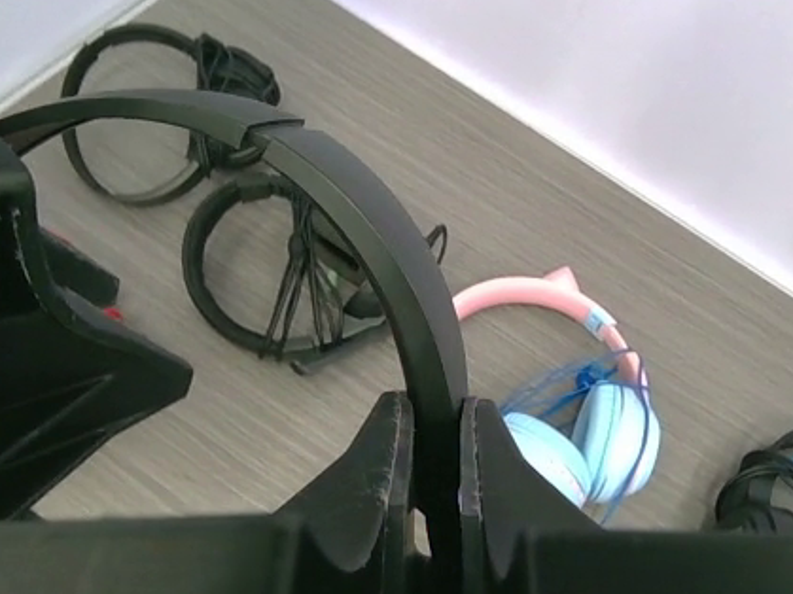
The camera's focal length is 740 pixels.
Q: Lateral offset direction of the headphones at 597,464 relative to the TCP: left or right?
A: Right.
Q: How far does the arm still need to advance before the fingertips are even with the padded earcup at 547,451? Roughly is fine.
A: Approx. 18 cm.
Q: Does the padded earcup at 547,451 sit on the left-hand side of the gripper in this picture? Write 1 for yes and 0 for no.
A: 0
